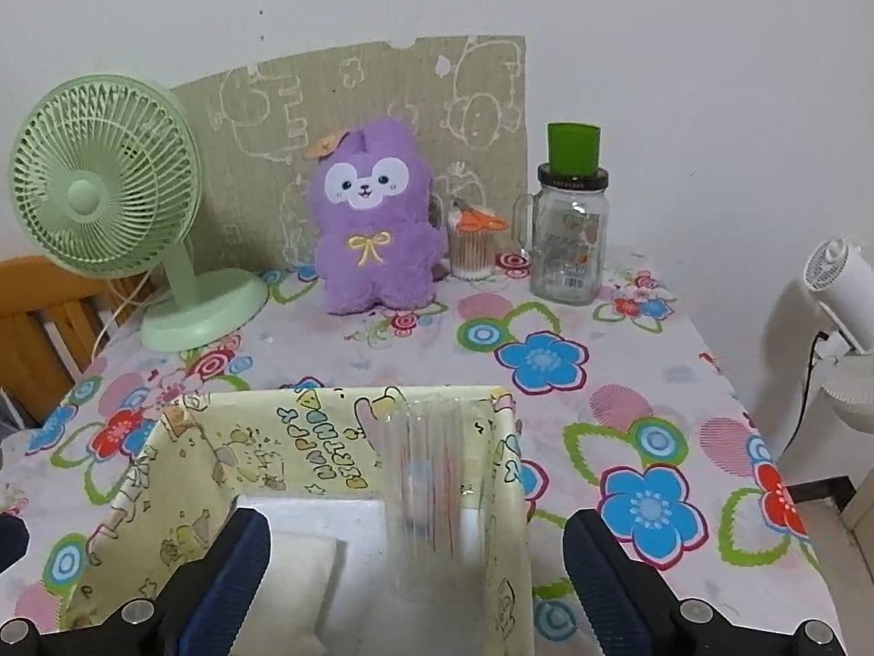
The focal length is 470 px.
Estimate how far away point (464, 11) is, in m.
0.390
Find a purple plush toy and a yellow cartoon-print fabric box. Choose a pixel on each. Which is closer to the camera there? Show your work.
Purple plush toy: pixel (373, 230), depth ≈ 45.2 cm
Yellow cartoon-print fabric box: pixel (176, 480), depth ≈ 24.2 cm
Compare the depths: 24.2 < 45.2
Closer to the camera: yellow cartoon-print fabric box
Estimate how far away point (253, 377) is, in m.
0.429
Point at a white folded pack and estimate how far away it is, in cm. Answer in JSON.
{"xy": [290, 594], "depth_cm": 22.5}
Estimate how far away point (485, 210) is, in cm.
55.1
